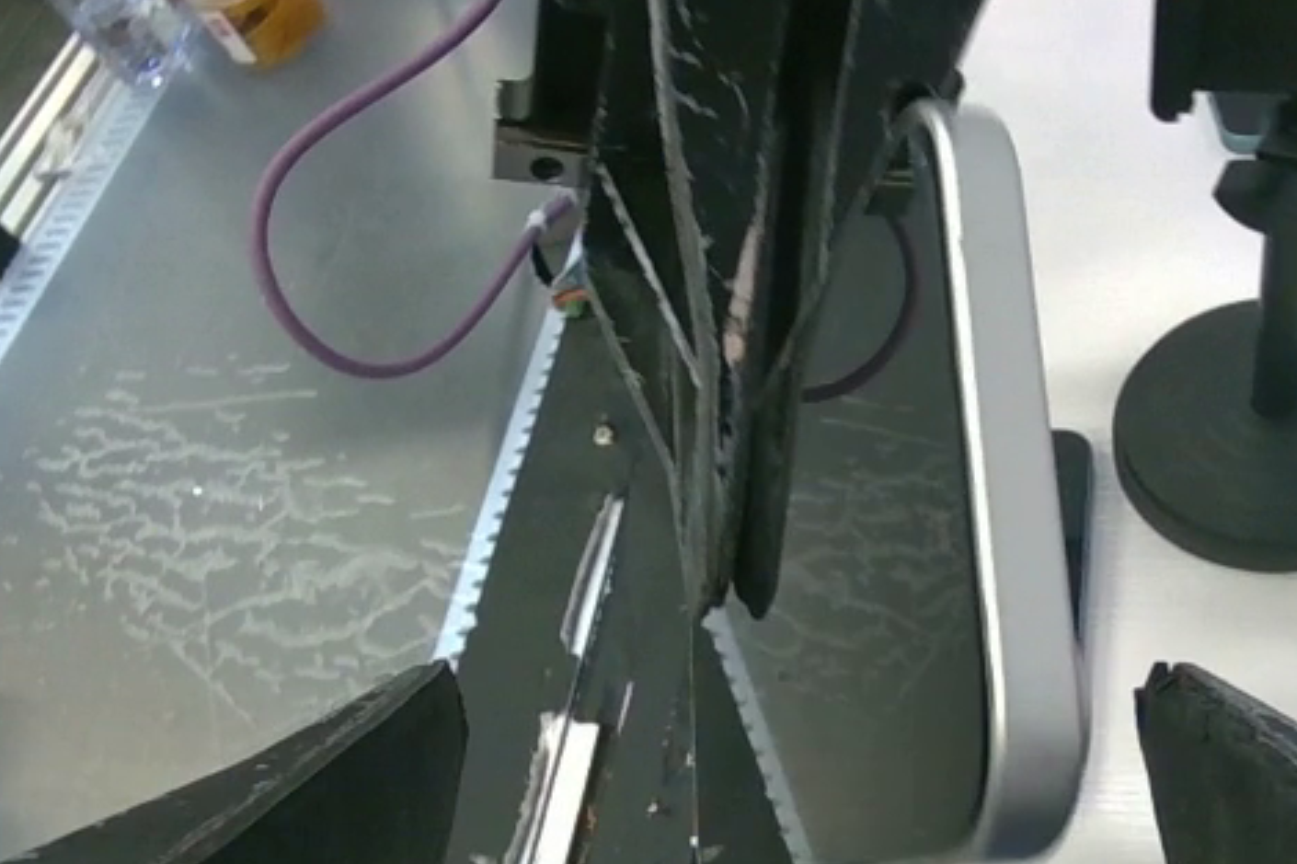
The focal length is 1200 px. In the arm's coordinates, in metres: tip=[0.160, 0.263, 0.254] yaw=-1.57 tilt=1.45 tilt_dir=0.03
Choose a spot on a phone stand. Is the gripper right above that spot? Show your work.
Phone stand: pixel (1279, 418)
Spot straight below the gripper: (810, 704)
Error right in the image ≈ 0.116 m
Error up in the image ≈ 0.195 m
Image right, in the arm's axes = (cos(yaw), sin(yaw)) = (cos(-1.57), sin(-1.57)) = (0.001, -1.000)
Image up, in the arm's axes = (-sin(yaw), cos(yaw)) = (1.000, 0.001)
Move = error right × image right + error up × image up = 0.116 × (0.001, -1.000) + 0.195 × (1.000, 0.001) = (0.195, -0.116) m
New position = tip + move = (0.160, 0.263) + (0.195, -0.116) = (0.355, 0.147) m
Length of the move = √(0.195² + (-0.116)²) = 0.227 m
Lined up (within 0.02 m)? 0.227 ≥ 0.02, so no
